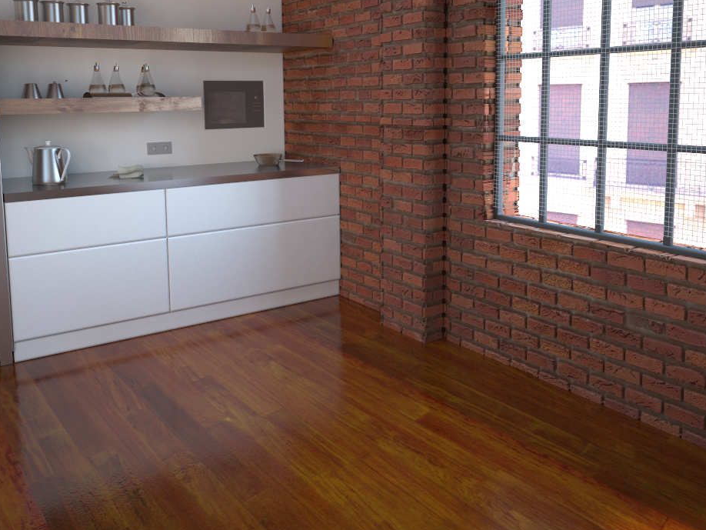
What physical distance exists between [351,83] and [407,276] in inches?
50.4

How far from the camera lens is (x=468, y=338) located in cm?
363

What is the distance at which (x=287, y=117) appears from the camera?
4839 millimetres

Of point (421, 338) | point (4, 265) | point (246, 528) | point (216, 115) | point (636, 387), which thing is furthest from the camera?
point (216, 115)

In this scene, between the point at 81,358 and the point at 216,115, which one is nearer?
the point at 81,358

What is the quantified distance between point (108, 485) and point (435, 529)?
1121 mm

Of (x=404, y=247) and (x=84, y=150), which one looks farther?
(x=84, y=150)

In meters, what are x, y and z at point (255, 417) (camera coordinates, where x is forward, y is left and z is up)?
(2.92, 0.41, -0.62)

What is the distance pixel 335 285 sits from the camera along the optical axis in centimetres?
456

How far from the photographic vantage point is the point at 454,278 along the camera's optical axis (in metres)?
3.66

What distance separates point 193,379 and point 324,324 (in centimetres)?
97

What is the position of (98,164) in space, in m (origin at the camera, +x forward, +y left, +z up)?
(4.18, 1.60, 0.63)

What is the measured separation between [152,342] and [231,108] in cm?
174

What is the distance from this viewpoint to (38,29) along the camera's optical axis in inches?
127

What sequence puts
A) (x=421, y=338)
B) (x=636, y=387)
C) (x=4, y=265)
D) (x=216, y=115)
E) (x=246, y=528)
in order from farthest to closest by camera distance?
(x=216, y=115) → (x=421, y=338) → (x=4, y=265) → (x=636, y=387) → (x=246, y=528)

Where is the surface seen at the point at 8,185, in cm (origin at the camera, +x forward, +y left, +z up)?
(358, 186, 43)

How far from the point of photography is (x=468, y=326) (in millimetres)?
3633

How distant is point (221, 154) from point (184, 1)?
1.05 m

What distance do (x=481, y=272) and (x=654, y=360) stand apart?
3.11 feet

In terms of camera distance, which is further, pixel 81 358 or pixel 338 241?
pixel 338 241

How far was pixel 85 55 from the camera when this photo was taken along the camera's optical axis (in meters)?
3.98

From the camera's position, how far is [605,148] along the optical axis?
2.88 meters

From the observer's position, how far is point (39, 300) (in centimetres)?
348
